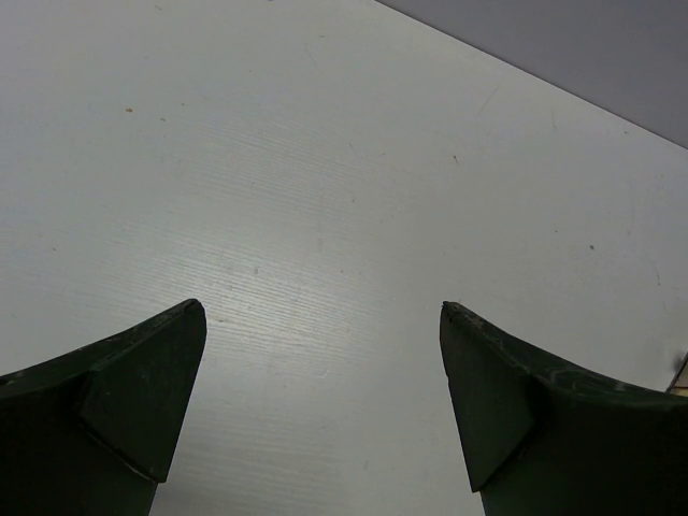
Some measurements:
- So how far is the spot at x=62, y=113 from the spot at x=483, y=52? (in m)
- 0.471 metres
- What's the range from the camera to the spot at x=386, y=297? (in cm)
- 40.1 centimetres
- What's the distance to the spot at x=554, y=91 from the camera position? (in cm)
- 55.4 centimetres
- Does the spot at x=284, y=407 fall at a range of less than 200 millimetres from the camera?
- No
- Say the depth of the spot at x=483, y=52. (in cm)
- 52.7 centimetres
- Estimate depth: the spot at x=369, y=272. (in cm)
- 40.2 centimetres
